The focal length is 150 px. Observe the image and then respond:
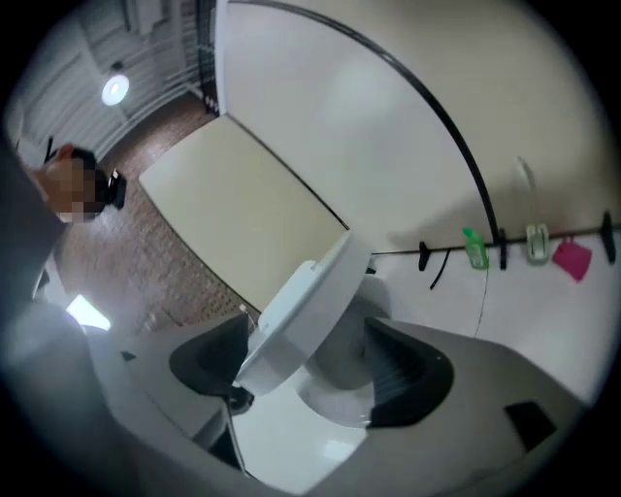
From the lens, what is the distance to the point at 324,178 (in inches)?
34.56

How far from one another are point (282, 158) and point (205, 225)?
704mm

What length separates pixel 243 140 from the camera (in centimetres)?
92.4

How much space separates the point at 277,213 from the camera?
0.97 m

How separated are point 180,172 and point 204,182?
0.698 feet

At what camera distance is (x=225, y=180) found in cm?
86.9

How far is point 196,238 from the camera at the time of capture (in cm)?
78.0

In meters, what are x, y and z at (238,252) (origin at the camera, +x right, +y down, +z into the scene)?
(-0.433, 0.038, 0.863)

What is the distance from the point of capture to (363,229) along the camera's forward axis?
1019 mm

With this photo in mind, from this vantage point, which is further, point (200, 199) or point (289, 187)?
point (289, 187)

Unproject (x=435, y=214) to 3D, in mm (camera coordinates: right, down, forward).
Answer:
(603, -155, 554)

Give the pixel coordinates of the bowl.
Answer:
[340,380]

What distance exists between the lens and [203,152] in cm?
81.8

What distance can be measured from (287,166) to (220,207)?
0.56m

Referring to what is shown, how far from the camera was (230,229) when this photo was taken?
0.86m

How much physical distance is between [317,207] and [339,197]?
0.21 m

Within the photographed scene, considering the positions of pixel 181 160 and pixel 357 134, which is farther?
pixel 181 160

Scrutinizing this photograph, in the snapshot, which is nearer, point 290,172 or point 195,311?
point 290,172
